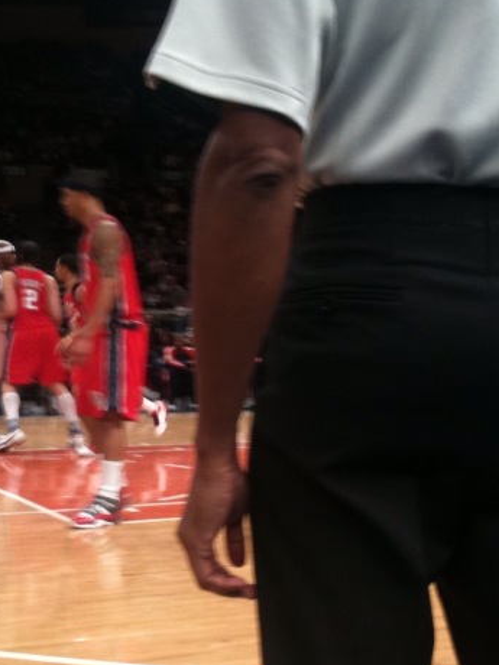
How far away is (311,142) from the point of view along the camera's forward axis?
4.20 feet

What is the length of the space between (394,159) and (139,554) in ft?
15.1

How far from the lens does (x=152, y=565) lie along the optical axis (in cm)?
534

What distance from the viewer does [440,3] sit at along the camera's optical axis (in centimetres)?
122

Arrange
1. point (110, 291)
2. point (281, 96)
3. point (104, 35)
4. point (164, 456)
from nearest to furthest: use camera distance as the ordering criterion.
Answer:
point (281, 96)
point (110, 291)
point (164, 456)
point (104, 35)

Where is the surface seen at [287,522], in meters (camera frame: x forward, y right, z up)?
(1.22, 0.04, -0.19)

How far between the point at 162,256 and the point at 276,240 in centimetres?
2018

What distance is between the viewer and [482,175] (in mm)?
1220

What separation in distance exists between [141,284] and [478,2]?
1945 centimetres

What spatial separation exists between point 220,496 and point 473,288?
0.34 meters

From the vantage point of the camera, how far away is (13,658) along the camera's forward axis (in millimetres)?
3807

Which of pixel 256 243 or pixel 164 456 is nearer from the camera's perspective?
pixel 256 243

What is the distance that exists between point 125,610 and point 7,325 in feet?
19.4

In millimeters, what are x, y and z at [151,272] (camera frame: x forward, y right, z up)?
(20593, -1669, 1013)

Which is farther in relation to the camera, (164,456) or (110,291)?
(164,456)

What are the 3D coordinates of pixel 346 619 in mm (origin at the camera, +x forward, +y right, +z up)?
(1187, 96, -285)

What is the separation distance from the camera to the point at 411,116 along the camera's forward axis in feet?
3.96

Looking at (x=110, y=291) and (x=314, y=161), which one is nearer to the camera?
(x=314, y=161)

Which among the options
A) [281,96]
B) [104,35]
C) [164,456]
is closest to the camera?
[281,96]

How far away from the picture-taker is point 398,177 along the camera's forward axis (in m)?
1.21

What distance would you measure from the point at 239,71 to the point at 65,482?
713 centimetres

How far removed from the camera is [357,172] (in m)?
1.22

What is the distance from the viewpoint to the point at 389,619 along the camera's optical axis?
3.93 ft
